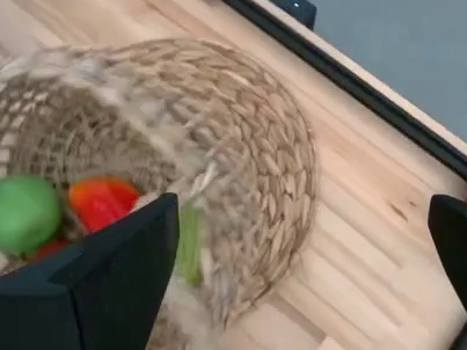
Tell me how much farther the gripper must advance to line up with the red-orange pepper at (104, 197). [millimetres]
244
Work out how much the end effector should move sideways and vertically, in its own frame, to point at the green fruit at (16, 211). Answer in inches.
left 10.5, then down 5.4
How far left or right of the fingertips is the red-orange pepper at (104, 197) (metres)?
left 0.185
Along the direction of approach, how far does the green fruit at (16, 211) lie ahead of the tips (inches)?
8.9
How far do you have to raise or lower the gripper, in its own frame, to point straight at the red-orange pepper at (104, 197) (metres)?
down 0.131
